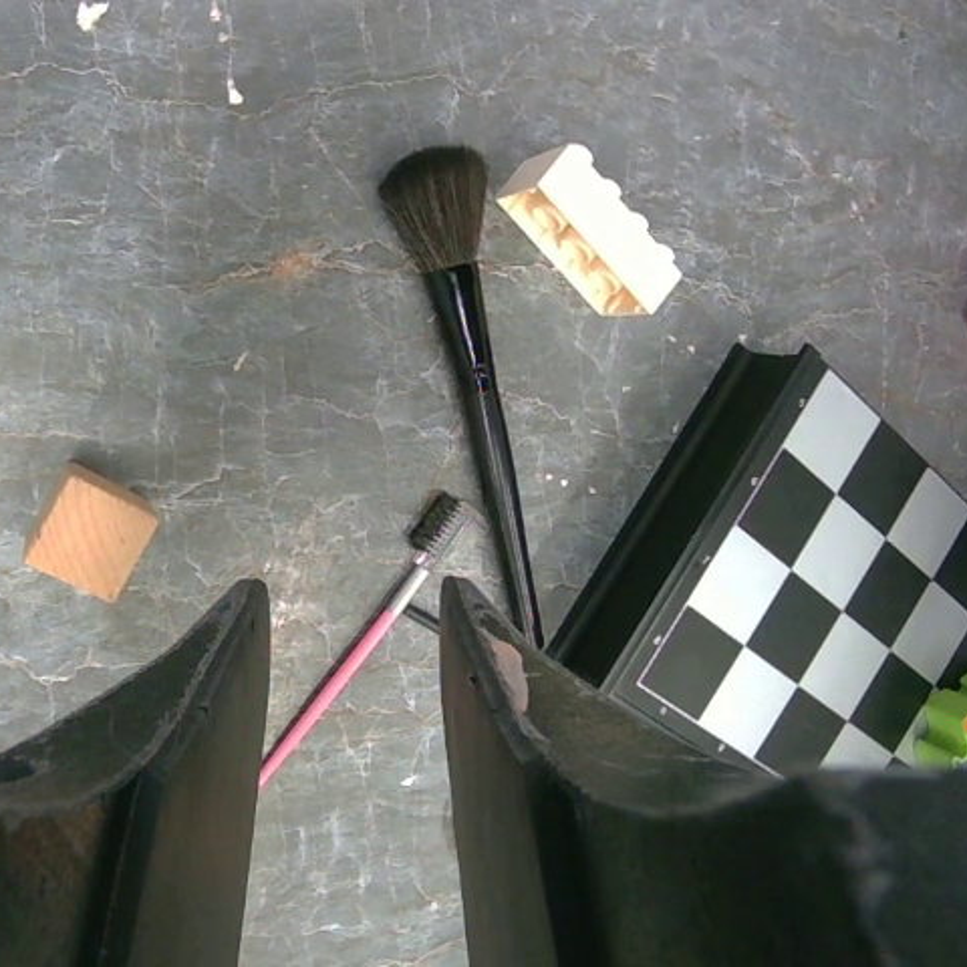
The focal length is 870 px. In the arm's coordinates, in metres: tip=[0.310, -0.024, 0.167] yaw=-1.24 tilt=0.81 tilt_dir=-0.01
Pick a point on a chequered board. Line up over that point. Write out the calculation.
Chequered board: pixel (861, 593)
Going straight down, the gripper lands at: (202, 486)
Gap right in the picture: about 0.262 m
Gap up in the picture: about -0.054 m
Picture right, in the arm's axes = (cos(yaw), sin(yaw)) = (cos(-1.24), sin(-1.24)) = (0.325, -0.946)
Picture up, in the arm's axes = (-sin(yaw), cos(yaw)) = (0.946, 0.325)
Move = gap right * picture right + gap up * picture up = 0.262 * (0.325, -0.946) + (-0.054) * (0.946, 0.325) = (0.034, -0.265) m
Goal = tip + move = (0.310, -0.024) + (0.034, -0.265) = (0.344, -0.289) m
Length of the move = sqrt(0.034^2 + (-0.265)^2) = 0.267 m
Lined up before moving (within 0.02 m)? 0.267 >= 0.02, so no
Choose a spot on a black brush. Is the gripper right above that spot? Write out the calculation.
Black brush: pixel (434, 186)
Going straight down, the gripper lands at: (202, 486)
Gap right in the picture: about 0.075 m
Gap up in the picture: about 0.099 m
Picture right, in the arm's axes = (cos(yaw), sin(yaw)) = (cos(-1.24), sin(-1.24)) = (0.325, -0.946)
Picture up, in the arm's axes = (-sin(yaw), cos(yaw)) = (0.946, 0.325)
Move = gap right * picture right + gap up * picture up = 0.075 * (0.325, -0.946) + 0.099 * (0.946, 0.325) = (0.118, -0.039) m
Goal = tip + move = (0.310, -0.024) + (0.118, -0.039) = (0.428, -0.063) m
Length of the move = sqrt(0.118^2 + (-0.039)^2) = 0.124 m
Lined up (within 0.02 m)? 0.124 >= 0.02, so no
